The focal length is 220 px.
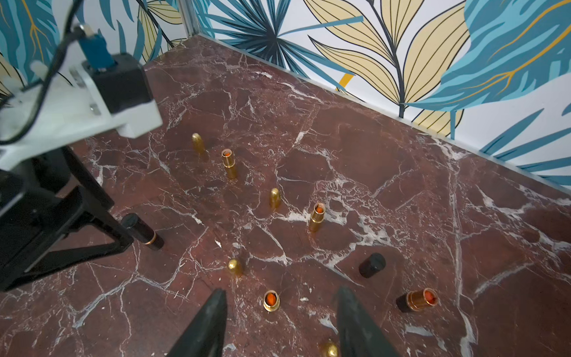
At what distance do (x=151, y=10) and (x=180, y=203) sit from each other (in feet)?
1.807

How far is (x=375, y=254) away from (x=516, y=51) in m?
0.375

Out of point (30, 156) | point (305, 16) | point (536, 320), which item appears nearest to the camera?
point (30, 156)

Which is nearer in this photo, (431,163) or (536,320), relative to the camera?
(536,320)

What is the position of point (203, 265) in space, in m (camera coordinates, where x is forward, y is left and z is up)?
(0.325, 0.119, -0.116)

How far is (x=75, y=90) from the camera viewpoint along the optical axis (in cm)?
14.0

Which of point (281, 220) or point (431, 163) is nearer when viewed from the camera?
point (281, 220)

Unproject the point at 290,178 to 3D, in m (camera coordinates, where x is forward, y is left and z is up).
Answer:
(0.406, -0.008, 0.001)

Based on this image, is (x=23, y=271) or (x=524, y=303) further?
(x=524, y=303)

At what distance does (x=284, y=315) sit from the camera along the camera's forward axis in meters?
0.297

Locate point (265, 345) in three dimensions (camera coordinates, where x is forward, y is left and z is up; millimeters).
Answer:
(280, 25, -190)

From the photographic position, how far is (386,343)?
68 millimetres

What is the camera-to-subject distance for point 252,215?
36.7 centimetres

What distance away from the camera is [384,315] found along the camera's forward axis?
0.302 meters

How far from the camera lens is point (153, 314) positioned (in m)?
0.290

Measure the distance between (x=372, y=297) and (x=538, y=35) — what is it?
0.430m

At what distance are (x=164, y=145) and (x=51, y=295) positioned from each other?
260mm

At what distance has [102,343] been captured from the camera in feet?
0.896

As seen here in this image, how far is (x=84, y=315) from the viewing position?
287 millimetres

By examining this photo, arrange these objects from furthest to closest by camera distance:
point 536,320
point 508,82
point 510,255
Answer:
point 508,82
point 510,255
point 536,320

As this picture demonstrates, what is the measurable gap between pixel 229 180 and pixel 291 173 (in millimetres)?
112

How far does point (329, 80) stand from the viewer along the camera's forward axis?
564 millimetres

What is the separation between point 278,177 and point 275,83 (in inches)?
10.27
